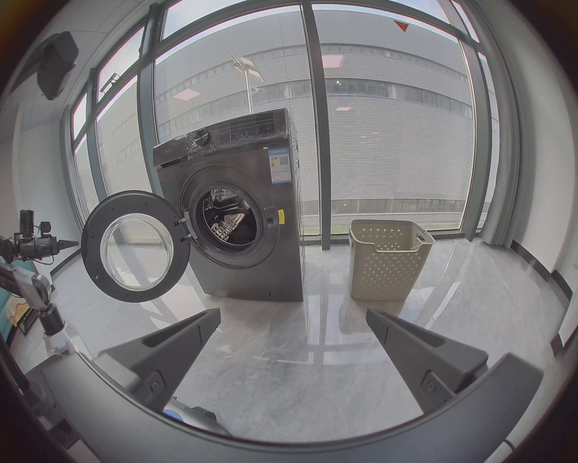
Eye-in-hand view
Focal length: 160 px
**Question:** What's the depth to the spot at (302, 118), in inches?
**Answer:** 36.2in, roughly.

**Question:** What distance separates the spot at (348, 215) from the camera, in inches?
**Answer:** The depth is 45.5in.

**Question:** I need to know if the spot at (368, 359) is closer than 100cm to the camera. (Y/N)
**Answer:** Y

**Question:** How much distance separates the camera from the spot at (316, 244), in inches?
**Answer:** It's roughly 49.8in from the lens.

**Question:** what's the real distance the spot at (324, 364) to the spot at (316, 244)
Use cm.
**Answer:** Around 89.1cm, point to point.

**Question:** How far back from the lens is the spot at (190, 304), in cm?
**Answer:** 77.1cm, roughly.

